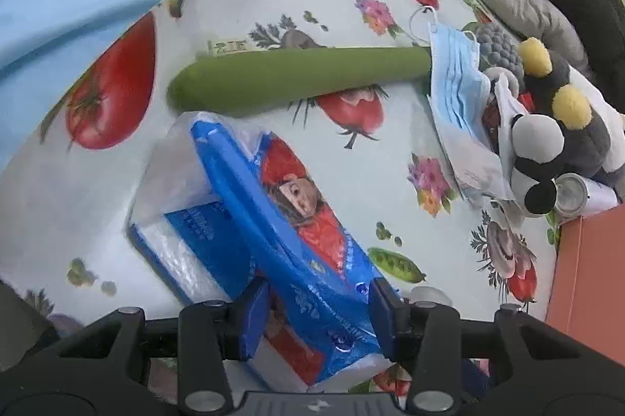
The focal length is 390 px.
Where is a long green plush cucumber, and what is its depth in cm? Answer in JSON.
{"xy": [296, 78], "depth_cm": 23.8}
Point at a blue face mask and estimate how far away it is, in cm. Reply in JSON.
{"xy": [456, 89], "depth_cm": 37.1}
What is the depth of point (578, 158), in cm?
42.8
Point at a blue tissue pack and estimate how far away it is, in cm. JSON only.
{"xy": [280, 233], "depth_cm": 14.8}
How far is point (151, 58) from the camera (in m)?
0.177
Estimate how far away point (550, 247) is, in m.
0.421
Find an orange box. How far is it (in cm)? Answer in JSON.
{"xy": [606, 286], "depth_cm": 32.3}
